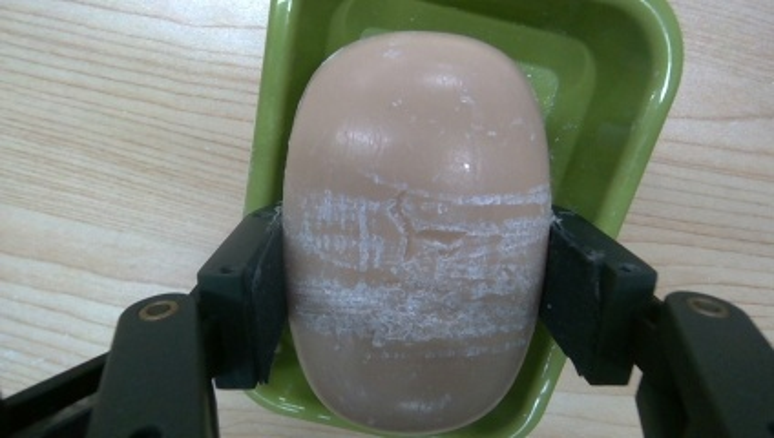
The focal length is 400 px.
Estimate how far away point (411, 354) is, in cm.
7.7
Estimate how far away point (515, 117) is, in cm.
7.3
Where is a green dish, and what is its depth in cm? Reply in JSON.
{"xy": [596, 50], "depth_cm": 10.8}
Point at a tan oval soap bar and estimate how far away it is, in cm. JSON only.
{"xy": [417, 219], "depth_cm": 7.0}
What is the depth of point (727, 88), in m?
0.119
